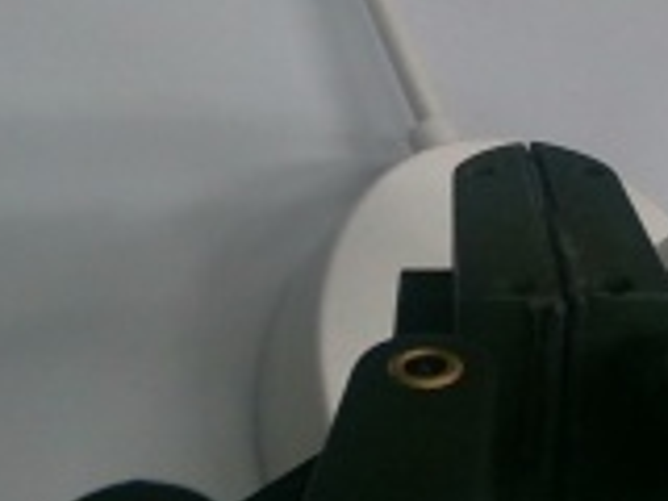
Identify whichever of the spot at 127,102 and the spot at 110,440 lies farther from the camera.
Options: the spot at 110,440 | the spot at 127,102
the spot at 127,102

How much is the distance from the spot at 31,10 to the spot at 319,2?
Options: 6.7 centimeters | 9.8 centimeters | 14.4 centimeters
6.7 centimeters

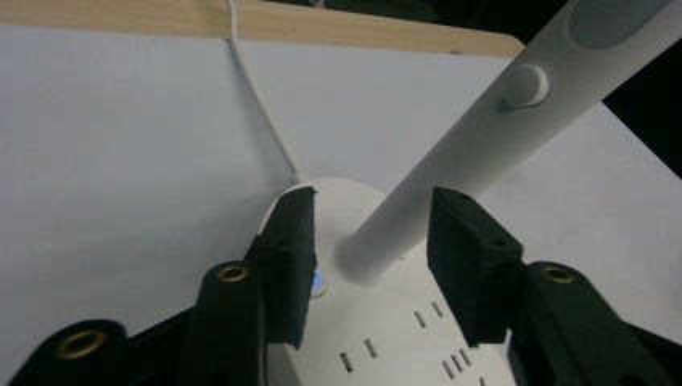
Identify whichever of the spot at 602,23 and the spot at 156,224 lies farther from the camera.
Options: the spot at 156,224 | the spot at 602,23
the spot at 156,224

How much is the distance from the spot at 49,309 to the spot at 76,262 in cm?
2.0 centimeters

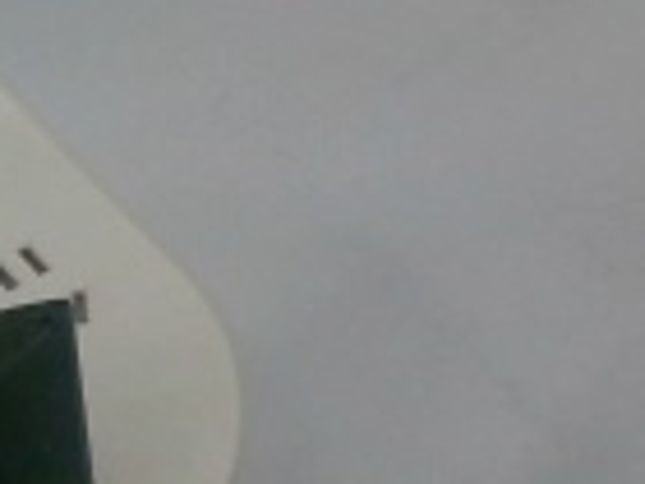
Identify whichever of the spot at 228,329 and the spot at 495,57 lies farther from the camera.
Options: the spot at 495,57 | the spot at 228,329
the spot at 495,57

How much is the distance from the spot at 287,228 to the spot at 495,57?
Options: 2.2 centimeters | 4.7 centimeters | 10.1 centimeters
10.1 centimeters

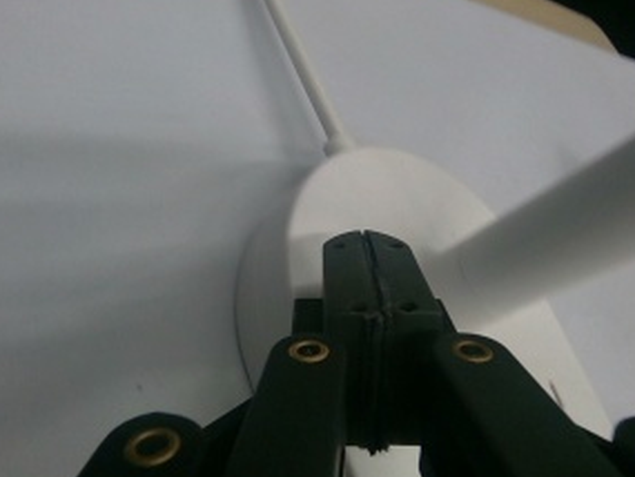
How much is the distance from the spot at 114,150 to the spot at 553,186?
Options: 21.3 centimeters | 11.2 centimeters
11.2 centimeters

